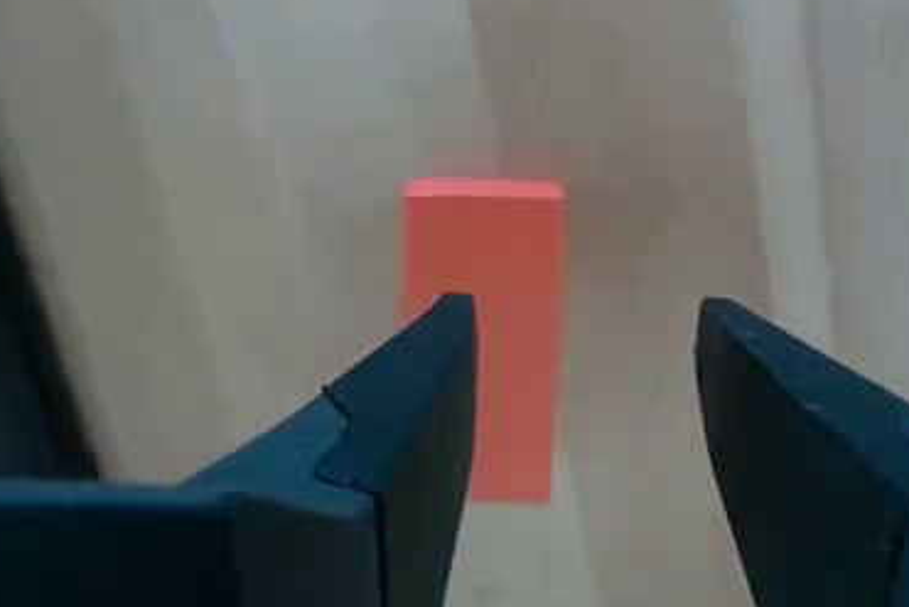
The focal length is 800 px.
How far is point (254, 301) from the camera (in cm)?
16.1
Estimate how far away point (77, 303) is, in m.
0.16
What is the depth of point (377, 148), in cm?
15.3
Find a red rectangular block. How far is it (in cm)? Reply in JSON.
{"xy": [480, 232], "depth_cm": 14.1}
